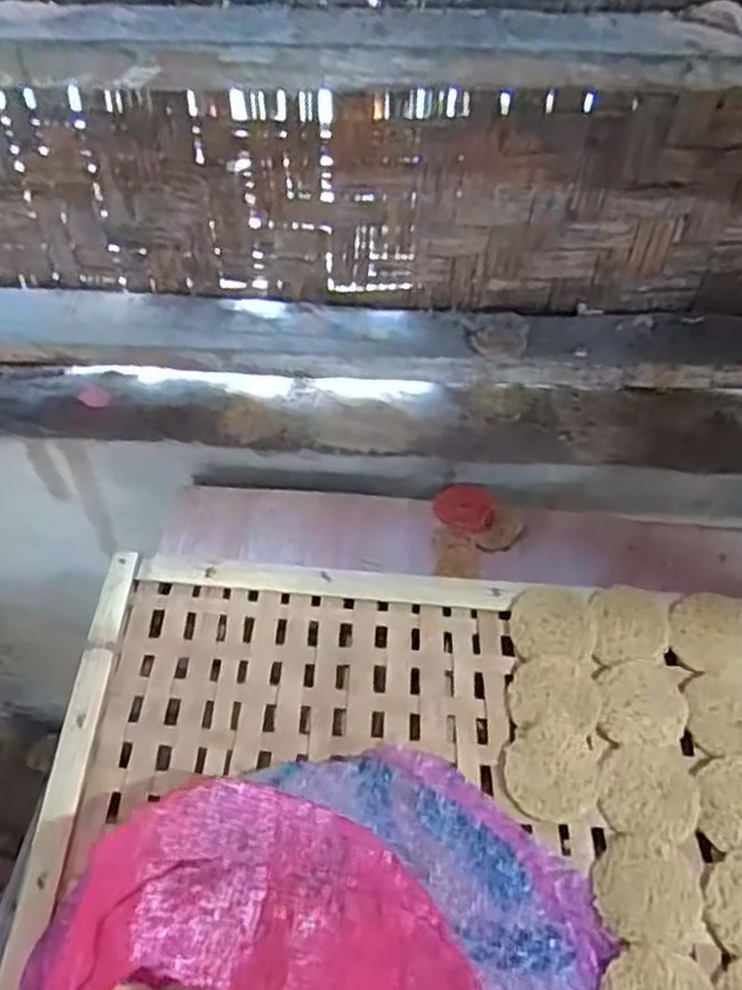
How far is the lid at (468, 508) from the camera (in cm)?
87.9
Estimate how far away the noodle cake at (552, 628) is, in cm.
73.7
